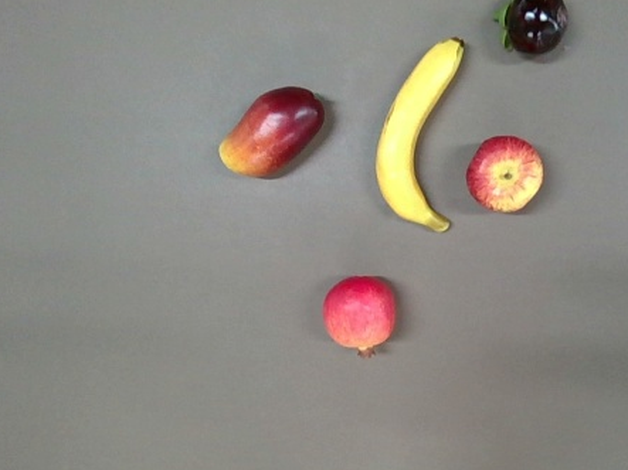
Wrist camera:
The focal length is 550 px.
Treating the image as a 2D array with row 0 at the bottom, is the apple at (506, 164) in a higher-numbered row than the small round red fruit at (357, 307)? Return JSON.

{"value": "yes"}

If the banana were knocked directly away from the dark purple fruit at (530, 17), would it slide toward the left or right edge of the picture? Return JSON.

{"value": "left"}

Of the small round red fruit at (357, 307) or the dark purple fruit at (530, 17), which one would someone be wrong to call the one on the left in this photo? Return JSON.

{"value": "the dark purple fruit"}

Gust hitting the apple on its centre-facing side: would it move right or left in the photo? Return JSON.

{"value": "right"}

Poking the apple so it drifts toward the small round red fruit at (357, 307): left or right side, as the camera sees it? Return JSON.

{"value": "right"}

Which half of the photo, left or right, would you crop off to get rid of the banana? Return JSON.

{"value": "right"}

